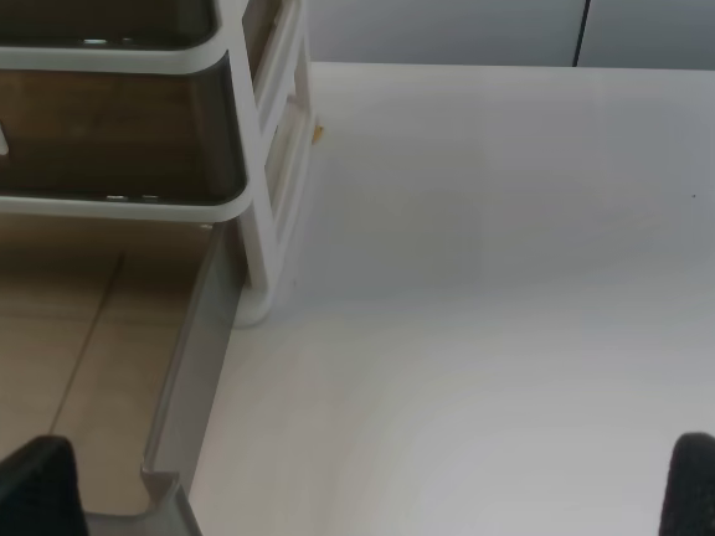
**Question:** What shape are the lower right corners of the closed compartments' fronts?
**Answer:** The corners are rounded.

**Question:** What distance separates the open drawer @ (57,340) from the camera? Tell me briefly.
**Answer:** The depth of the open drawer @ (57,340) is 17.6 inches.

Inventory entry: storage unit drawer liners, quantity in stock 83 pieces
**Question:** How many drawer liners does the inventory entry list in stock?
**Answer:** 83 pieces

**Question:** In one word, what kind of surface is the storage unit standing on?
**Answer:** Table

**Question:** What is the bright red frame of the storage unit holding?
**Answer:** The frame is white, and it holds drawers.

